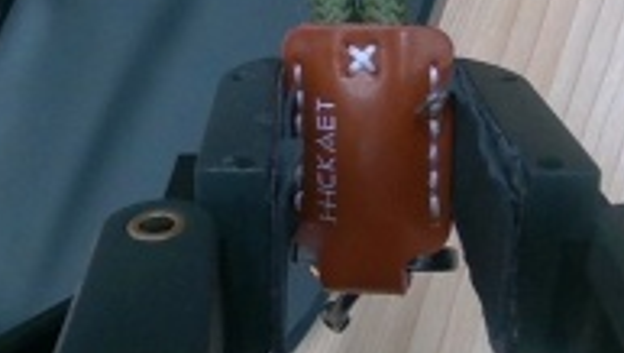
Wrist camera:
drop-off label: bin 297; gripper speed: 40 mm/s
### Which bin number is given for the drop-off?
The drop-off is bin 297.

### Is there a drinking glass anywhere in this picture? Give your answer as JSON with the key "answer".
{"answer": "no"}

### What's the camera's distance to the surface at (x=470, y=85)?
about 3.9 inches

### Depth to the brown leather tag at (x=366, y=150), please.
about 3.9 inches

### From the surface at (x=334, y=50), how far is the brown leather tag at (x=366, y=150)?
about 0.6 inches

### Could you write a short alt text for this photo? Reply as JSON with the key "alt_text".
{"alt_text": "A stitched brown leather piece with a green cord held between two dark gripper jaws"}

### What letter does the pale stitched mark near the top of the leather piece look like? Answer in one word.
X

